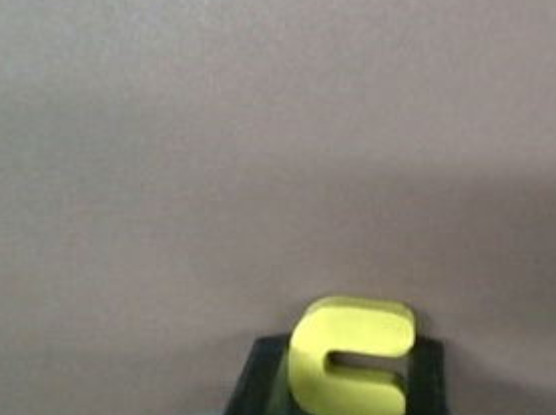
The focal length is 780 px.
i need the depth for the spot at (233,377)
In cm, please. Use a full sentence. The range from the camera to the spot at (233,377) is 17.2 cm.
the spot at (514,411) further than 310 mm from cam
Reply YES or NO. NO
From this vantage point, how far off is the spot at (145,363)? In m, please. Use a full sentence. Looking through the camera, the spot at (145,363) is about 0.175 m away.
